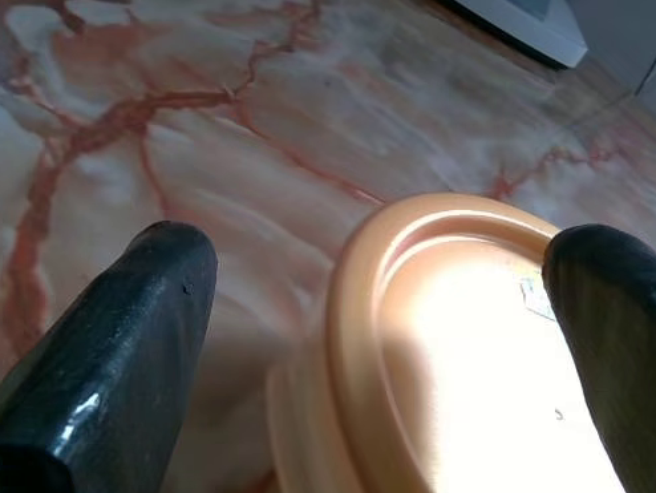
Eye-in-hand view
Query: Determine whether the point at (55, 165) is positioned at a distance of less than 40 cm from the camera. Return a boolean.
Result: True
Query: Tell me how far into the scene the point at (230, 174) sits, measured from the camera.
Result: 21.3 cm.
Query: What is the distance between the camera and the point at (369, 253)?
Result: 11.8 cm.
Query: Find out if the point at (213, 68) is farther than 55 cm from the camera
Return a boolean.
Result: False
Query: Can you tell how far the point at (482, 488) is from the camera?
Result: 9.9 cm.
